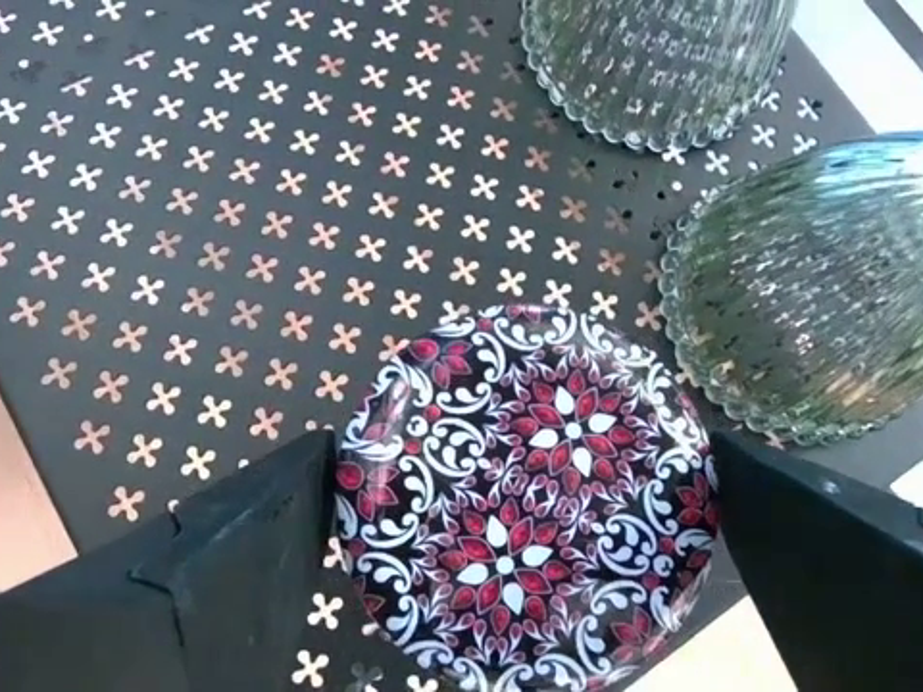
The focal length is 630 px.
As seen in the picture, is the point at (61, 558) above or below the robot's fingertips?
The point at (61, 558) appears below the robot's fingertips in the picture.
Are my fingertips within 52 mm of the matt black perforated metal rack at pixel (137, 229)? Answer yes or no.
No
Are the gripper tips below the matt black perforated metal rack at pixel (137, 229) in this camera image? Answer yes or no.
Yes.
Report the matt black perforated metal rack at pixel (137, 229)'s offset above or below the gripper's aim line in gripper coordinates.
It's 32 mm up.
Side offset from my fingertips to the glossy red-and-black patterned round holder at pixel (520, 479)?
4 mm to the left, more or less.
